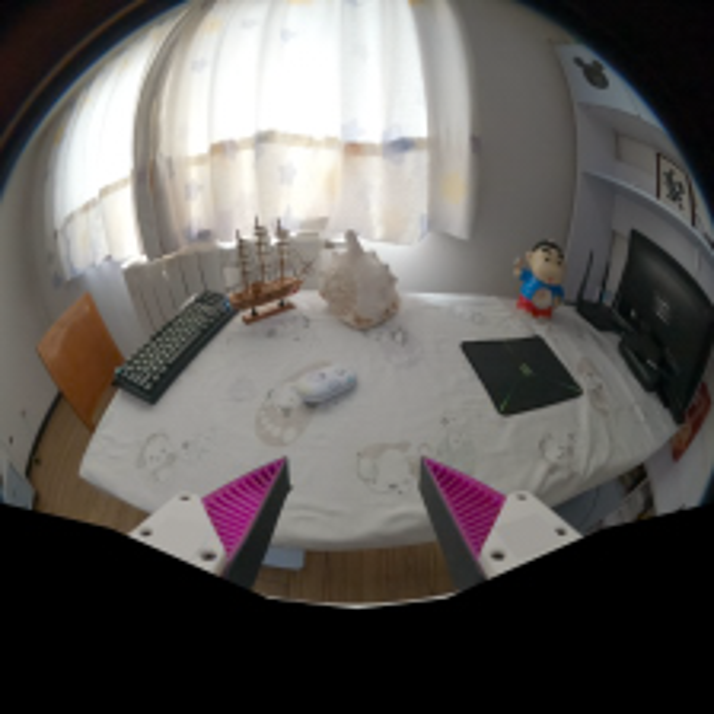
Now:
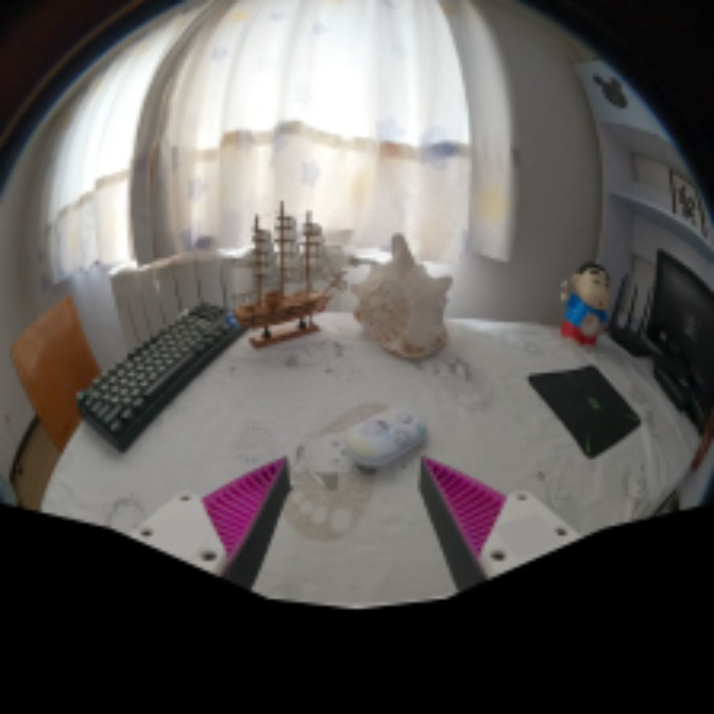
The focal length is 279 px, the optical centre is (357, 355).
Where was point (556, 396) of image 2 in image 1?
[484, 361]
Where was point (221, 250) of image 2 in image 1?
[218, 242]
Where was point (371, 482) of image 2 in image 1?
[312, 413]
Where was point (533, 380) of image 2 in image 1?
[466, 346]
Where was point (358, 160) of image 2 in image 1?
[329, 157]
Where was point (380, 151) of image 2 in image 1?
[345, 150]
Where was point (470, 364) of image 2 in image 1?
[409, 332]
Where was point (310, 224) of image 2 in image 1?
[280, 228]
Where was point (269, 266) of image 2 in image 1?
[250, 264]
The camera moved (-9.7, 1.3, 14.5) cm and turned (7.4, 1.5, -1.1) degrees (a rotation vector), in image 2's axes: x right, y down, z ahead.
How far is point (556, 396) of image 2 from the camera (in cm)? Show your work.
Match in image 1: (484, 361)
Lens distortion: too large to triangulate
Depth ~ 38.1 cm
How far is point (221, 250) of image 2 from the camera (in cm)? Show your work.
Match in image 1: (218, 242)
Lens distortion: too large to triangulate
Depth ~ 69.0 cm
